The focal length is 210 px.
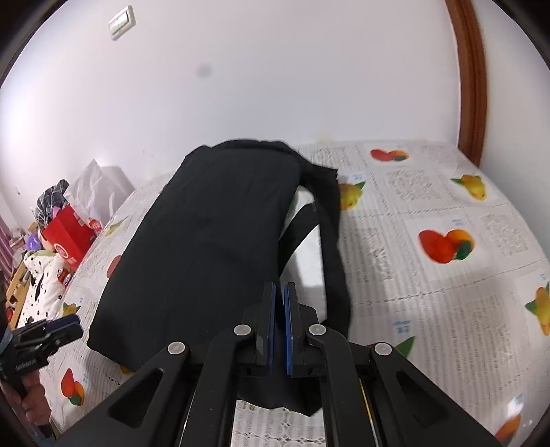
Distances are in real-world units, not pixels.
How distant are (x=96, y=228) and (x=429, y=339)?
91.2 centimetres

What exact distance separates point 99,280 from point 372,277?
449mm

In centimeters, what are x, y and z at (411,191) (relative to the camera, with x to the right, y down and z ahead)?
(20.8, -6.4, 27.5)

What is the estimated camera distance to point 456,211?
22.3 centimetres

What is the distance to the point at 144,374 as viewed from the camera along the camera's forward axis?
49 millimetres

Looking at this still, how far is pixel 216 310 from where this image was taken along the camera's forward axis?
0.493ft

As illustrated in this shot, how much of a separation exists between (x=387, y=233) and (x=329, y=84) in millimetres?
335

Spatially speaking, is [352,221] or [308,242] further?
[352,221]

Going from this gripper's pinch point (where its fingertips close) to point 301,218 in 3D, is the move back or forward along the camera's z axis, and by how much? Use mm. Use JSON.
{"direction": "forward", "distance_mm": 55}

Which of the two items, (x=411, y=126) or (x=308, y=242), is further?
(x=411, y=126)

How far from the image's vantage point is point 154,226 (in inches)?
9.82

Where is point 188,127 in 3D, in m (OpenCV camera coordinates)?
(-0.223, -0.265, 0.454)

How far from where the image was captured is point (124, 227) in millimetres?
404

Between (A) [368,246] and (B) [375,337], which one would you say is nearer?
(B) [375,337]

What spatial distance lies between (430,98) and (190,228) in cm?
54.8

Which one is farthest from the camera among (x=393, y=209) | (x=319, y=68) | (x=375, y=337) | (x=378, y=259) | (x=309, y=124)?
(x=309, y=124)

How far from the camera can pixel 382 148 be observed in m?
0.389

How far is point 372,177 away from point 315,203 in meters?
0.189

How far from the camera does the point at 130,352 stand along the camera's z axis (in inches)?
5.94

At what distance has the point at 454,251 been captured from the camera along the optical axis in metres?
0.185

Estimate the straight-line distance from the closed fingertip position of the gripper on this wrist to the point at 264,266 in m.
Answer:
0.037

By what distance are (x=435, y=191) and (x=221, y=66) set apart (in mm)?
483

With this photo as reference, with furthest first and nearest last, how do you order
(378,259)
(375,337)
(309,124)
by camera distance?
(309,124), (378,259), (375,337)

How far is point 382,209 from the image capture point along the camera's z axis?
26.5 centimetres

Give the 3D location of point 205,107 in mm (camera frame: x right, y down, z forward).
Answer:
(-171, -299, 421)

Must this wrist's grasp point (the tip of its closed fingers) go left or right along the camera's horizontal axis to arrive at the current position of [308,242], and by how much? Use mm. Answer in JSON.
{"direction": "right", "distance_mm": 23}

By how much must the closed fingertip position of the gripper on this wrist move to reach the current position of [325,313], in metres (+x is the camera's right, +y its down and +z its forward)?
(0.030, 0.015, -0.002)
